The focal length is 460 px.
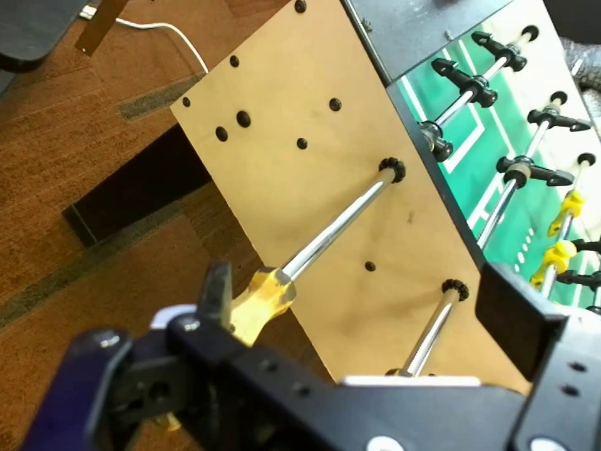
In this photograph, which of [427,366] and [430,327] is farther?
[427,366]

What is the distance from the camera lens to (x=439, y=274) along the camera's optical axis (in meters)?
0.525

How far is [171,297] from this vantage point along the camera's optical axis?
1271 millimetres

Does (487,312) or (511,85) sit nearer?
(487,312)

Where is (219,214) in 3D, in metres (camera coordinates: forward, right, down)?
(1.446, -0.259, -0.035)

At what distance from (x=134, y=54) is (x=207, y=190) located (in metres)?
0.458

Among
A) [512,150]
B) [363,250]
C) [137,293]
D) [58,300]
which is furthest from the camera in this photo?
[137,293]

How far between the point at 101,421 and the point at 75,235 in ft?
3.820

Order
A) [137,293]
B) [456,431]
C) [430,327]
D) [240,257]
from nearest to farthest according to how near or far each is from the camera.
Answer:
[456,431] → [430,327] → [137,293] → [240,257]

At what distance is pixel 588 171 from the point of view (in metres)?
1.083

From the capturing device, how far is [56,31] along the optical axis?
0.260 meters

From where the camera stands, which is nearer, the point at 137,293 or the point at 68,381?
the point at 68,381

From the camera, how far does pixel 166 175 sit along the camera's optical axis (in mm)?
764

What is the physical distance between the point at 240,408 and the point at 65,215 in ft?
3.835

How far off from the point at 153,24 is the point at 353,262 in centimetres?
118.9

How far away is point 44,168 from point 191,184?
1.936ft

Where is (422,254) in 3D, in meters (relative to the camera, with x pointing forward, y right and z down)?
(0.523, 0.135, 0.032)

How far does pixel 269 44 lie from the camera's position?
19.54 inches

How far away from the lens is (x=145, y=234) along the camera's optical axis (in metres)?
1.253

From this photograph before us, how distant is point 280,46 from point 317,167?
0.140 m

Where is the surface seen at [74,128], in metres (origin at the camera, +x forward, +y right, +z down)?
(1.169, -0.593, -0.255)

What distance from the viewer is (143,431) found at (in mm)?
1131

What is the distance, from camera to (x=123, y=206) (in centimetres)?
90.7
